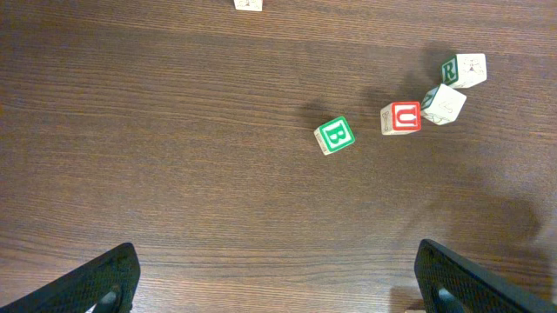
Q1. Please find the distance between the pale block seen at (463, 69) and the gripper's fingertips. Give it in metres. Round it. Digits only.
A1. 0.31

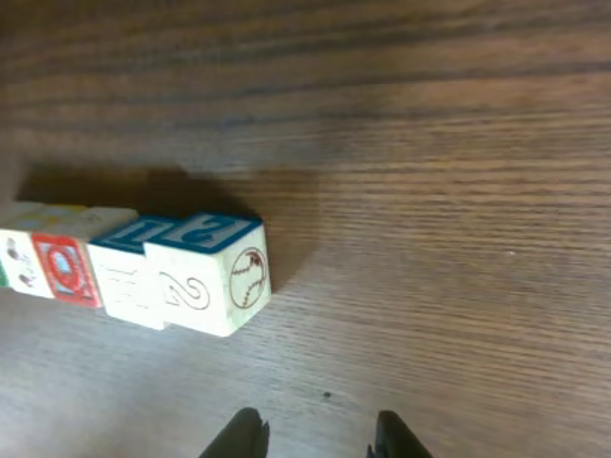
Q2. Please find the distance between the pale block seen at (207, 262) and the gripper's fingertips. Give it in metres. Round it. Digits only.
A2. 0.07

